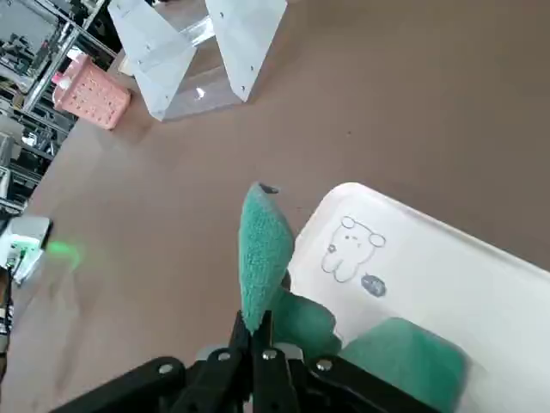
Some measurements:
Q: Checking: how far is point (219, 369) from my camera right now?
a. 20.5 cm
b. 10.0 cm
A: b
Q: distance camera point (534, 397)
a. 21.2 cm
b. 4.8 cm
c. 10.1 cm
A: a
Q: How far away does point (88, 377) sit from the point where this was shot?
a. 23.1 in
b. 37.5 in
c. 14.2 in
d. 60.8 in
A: a
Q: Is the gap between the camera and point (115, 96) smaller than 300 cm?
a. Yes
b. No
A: a
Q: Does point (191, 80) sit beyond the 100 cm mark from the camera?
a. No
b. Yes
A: a
